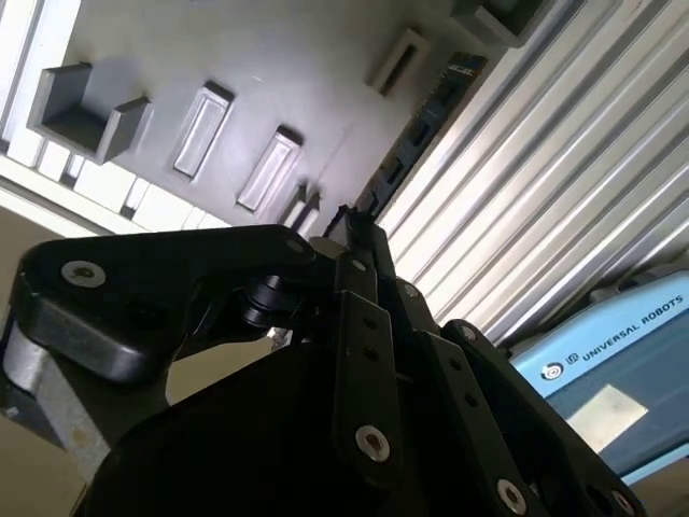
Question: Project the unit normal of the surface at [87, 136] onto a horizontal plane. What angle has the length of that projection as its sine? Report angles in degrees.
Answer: 85 deg

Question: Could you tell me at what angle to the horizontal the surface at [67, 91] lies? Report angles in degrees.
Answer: 87 deg

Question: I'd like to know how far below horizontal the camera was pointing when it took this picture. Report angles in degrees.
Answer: 60 deg

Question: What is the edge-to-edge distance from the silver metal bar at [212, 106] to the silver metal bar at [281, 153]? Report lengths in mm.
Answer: 27 millimetres

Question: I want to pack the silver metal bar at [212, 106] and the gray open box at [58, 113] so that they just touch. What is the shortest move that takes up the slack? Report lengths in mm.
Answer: 21 millimetres

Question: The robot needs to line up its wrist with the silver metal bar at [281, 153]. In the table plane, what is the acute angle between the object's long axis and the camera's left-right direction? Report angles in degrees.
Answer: 57 deg

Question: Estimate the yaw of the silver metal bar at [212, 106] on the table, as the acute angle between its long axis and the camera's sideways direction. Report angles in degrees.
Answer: 57 deg

